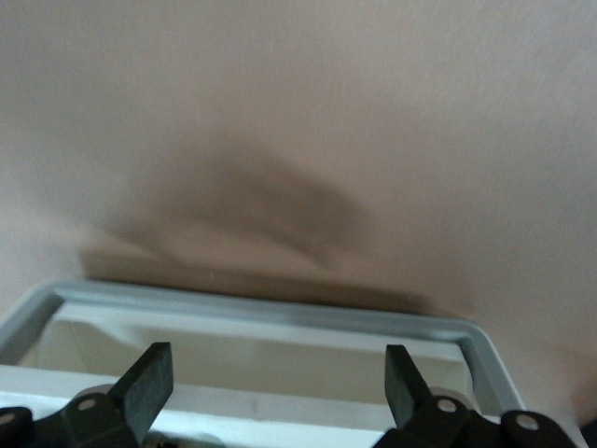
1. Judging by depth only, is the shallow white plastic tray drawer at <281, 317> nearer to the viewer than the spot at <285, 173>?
no
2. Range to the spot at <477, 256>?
20.4 centimeters
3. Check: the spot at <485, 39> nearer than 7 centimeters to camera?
no
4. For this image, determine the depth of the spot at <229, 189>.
19.5 centimeters
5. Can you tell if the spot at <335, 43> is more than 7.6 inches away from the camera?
no
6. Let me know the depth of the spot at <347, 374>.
23.6 centimeters
